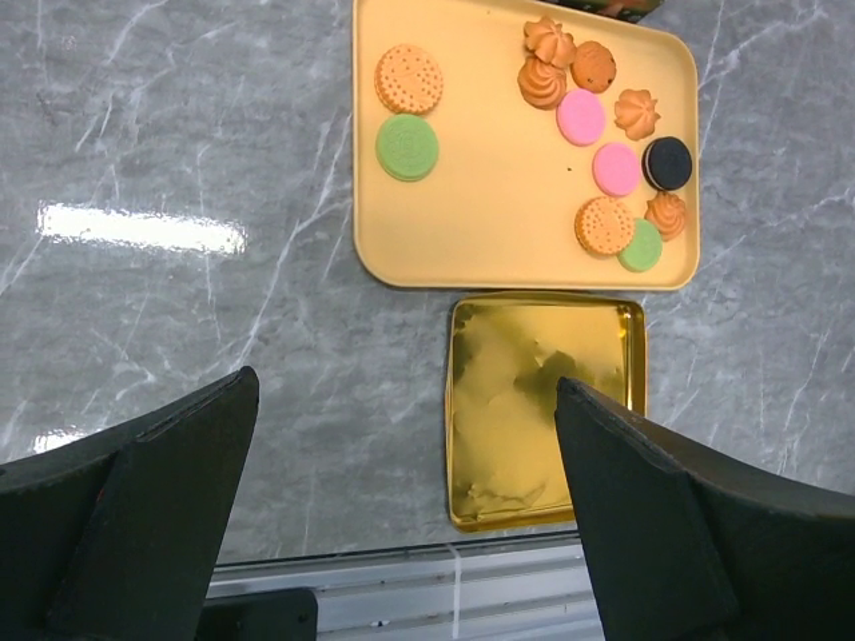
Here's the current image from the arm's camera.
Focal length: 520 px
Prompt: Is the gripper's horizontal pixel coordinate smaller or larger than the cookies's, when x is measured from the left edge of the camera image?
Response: smaller

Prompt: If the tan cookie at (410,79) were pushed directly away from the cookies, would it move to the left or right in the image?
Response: left

